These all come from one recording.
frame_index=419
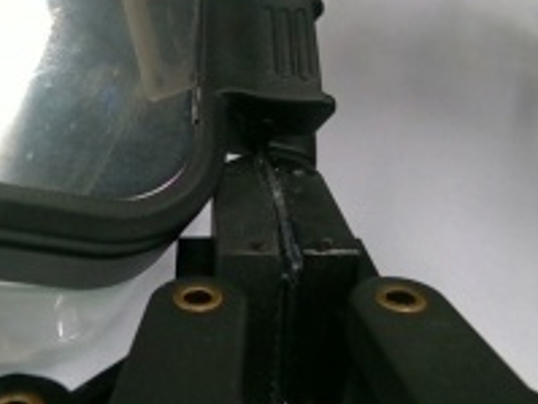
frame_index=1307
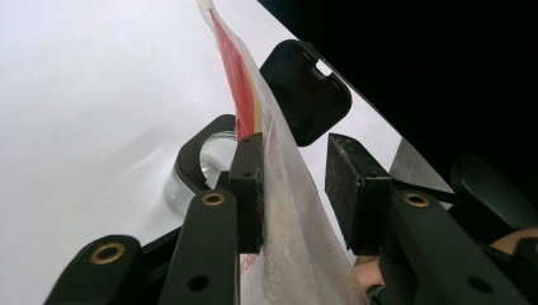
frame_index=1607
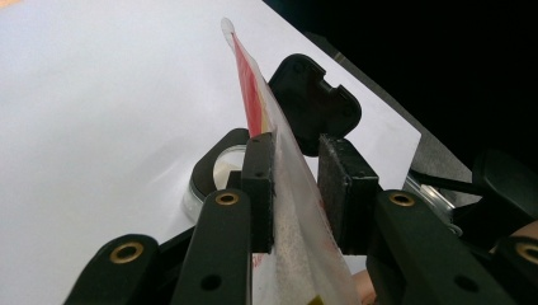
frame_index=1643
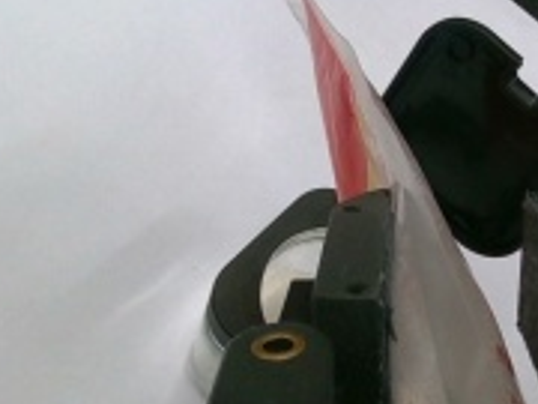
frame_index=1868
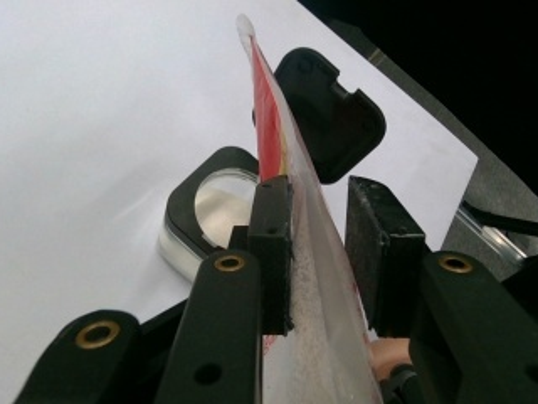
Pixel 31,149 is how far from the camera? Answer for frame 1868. about 283mm
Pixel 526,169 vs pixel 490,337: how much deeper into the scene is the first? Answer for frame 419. about 44mm
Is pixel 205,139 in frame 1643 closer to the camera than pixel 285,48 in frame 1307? no
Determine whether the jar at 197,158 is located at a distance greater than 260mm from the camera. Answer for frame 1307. no
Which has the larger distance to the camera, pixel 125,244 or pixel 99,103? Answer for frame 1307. pixel 99,103
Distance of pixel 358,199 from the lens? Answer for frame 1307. about 79mm
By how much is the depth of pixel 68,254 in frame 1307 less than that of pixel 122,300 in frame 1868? 51mm
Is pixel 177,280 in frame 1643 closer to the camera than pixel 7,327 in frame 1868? no
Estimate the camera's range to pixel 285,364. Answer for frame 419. about 82mm
